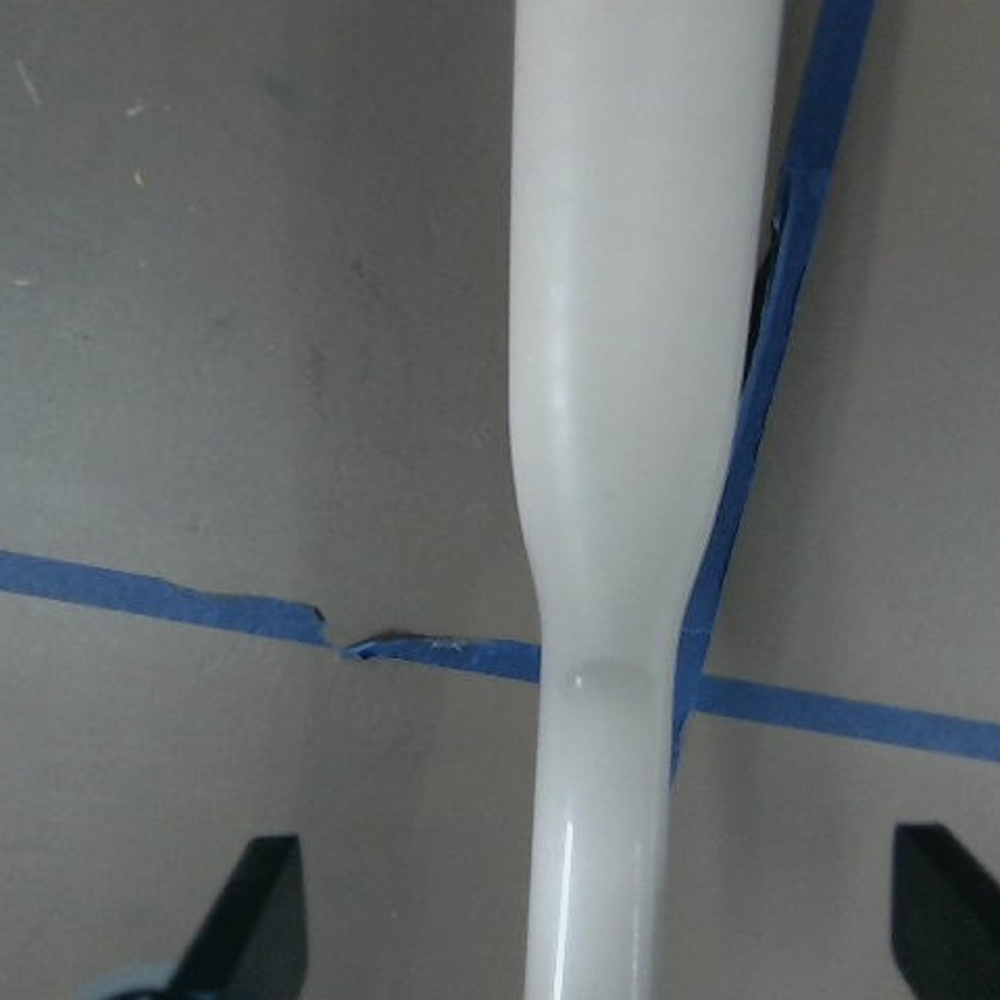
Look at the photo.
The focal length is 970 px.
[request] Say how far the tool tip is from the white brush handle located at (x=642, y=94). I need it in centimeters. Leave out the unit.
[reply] 11.9
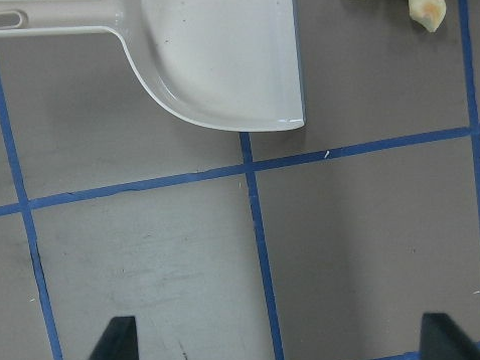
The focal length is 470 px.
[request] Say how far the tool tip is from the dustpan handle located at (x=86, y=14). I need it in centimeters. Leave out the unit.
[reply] 35.5
